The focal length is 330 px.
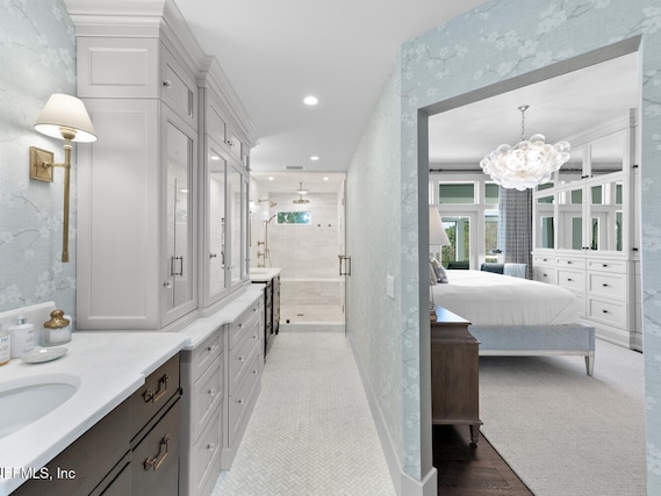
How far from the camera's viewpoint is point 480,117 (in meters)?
4.05

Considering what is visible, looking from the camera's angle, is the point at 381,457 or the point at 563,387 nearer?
the point at 381,457

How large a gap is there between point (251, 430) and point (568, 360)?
11.2 feet

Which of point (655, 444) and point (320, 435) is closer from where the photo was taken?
point (655, 444)

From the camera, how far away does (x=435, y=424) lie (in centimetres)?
224

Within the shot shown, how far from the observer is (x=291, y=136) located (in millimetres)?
3224

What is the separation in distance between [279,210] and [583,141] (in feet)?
17.8

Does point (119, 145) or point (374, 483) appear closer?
point (119, 145)

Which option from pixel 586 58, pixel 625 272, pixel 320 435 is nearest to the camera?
pixel 586 58

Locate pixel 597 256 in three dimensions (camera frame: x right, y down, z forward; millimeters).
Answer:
(3469, 105, 4418)

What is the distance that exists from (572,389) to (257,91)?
361 cm

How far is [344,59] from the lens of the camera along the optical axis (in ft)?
6.29

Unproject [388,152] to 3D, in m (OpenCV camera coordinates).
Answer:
(0.36, -0.60, 2.09)

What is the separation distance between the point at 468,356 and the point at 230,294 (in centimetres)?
170

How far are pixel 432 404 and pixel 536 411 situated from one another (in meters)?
1.03

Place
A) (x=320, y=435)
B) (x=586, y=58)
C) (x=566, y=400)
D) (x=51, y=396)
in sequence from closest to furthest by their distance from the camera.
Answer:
(x=51, y=396), (x=586, y=58), (x=320, y=435), (x=566, y=400)

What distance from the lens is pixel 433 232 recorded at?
2445 millimetres

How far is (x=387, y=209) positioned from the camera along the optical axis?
2117 mm

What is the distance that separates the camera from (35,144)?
1.25 m

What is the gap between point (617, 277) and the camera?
417 cm

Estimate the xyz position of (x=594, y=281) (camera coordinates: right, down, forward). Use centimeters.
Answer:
(347, 44, 448)

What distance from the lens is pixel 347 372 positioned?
341 cm

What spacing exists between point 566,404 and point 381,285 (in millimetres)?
1884
